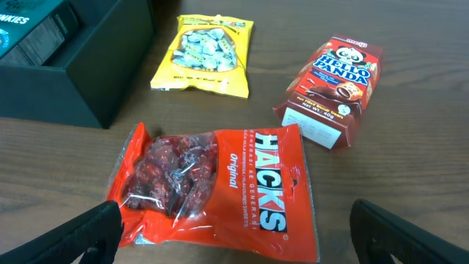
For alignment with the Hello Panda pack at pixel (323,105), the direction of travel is right.
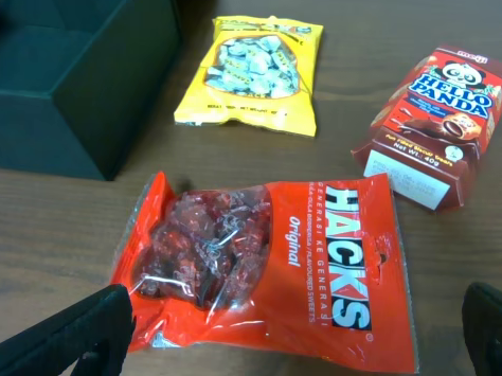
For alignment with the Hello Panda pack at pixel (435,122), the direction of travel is right.
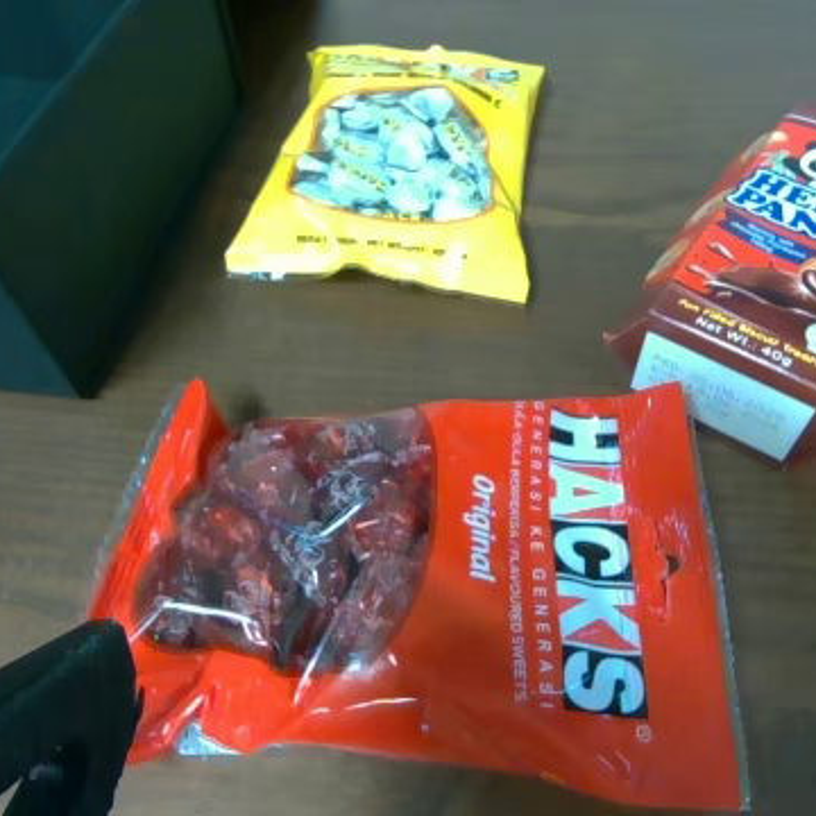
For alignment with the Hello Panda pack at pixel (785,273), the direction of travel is right.
